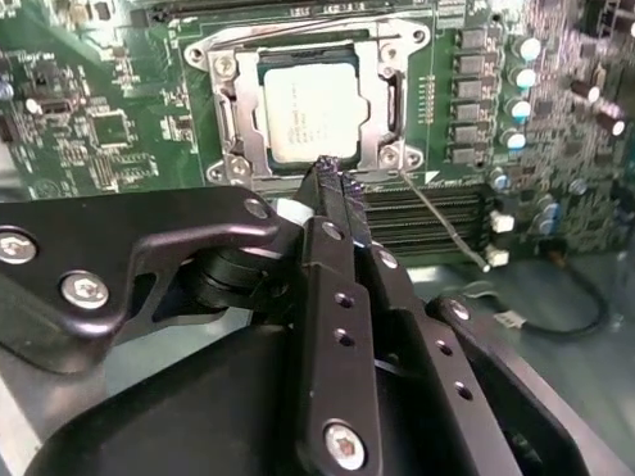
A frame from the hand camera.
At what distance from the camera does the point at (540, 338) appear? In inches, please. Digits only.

9.2

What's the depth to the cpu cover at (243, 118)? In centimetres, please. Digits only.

22.1

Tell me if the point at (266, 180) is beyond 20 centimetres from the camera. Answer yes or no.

Yes

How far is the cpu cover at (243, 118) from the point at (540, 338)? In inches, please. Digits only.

6.5

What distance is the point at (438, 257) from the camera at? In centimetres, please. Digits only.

27.2

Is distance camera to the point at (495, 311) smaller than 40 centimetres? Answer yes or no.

Yes

